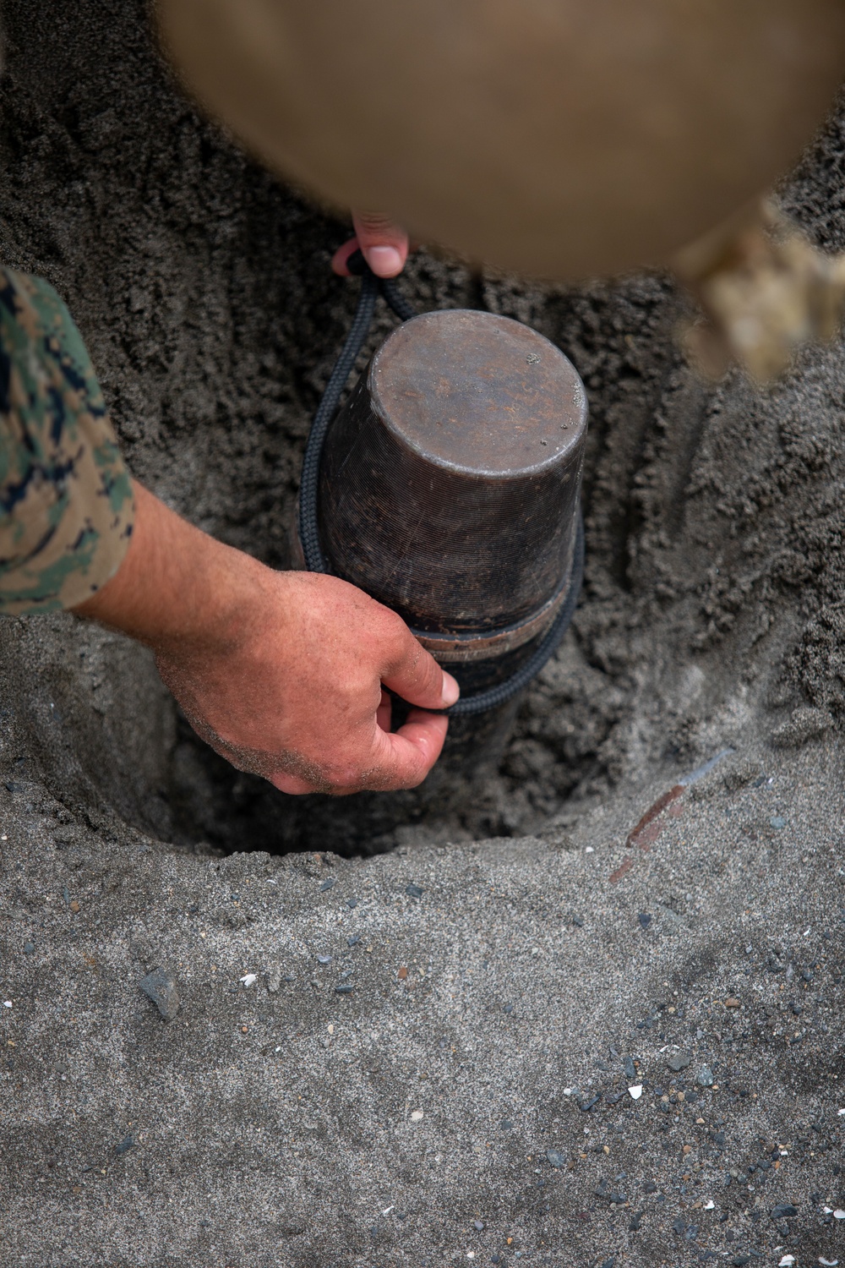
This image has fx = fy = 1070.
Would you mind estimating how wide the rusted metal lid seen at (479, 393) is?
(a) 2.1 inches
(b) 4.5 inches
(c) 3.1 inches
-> (b)
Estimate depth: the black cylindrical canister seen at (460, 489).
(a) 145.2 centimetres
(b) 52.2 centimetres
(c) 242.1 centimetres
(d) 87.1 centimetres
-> (b)
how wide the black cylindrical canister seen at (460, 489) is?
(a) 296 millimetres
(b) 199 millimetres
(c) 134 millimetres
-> (c)
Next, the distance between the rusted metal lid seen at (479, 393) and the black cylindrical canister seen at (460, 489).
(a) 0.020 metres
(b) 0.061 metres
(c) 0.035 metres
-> (b)
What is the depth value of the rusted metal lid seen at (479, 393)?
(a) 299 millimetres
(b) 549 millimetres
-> (b)
